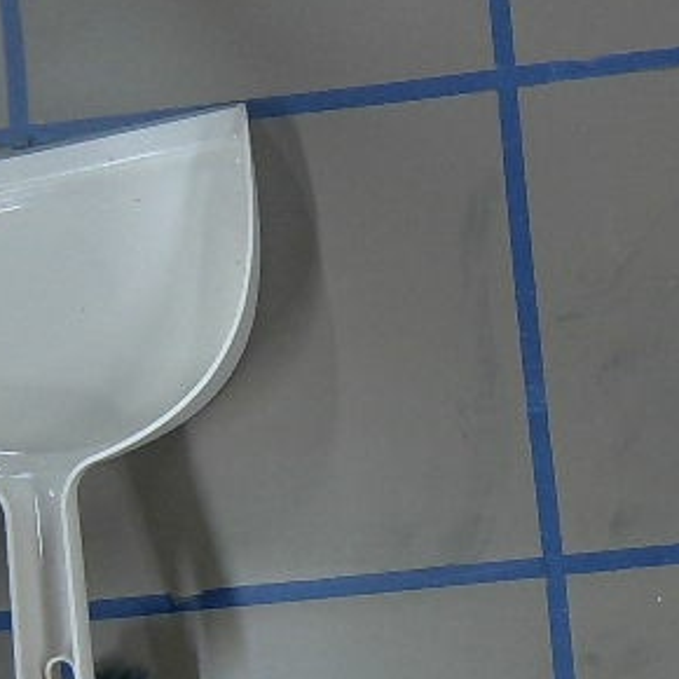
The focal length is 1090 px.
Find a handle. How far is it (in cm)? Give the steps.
Pixel: (45, 553)
Edges: (11, 627), (88, 618)
Apparent size = √((88 − 11)² + (627 − 618)²) = 78 px
Real size ≈ 3.2 cm
Depth = focal length × real size / apparent size = 1090 × 3.2 / 78 = 44.7 cm
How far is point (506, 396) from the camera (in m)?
0.532
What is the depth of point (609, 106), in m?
0.526
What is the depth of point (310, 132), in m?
0.534
